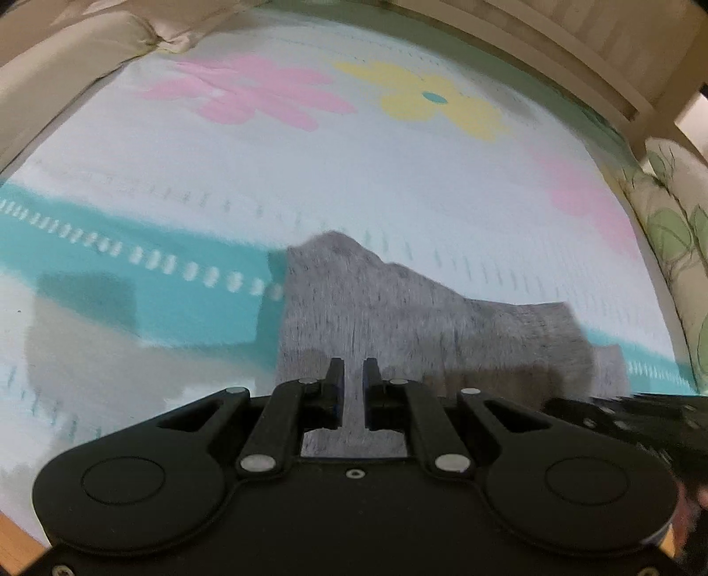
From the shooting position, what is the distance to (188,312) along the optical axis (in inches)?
8.70

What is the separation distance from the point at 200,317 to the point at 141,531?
206 mm

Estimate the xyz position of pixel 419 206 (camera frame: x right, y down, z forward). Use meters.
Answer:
(0.070, -0.096, 0.359)

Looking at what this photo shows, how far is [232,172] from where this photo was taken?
12.08 inches

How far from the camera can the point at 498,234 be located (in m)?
0.380

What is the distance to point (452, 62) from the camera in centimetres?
71.4

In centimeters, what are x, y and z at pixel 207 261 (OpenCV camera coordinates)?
(-12.2, -2.4, 24.8)

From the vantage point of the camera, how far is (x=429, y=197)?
1.225ft

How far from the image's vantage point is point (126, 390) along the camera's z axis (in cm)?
17.0

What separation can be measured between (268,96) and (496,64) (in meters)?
0.915

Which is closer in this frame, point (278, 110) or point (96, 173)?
point (96, 173)

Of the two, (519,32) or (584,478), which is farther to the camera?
(519,32)

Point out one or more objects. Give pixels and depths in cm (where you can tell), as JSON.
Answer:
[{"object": "grey pants", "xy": [398, 310]}, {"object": "leaf-patterned pillow", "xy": [682, 231]}, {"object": "white bed sheet", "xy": [354, 177], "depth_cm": 35.3}]

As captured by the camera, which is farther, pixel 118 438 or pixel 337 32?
pixel 337 32

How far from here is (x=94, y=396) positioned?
0.515 feet

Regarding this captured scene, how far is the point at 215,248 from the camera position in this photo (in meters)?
0.256

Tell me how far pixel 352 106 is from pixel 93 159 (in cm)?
36.4

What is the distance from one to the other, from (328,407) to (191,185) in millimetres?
280
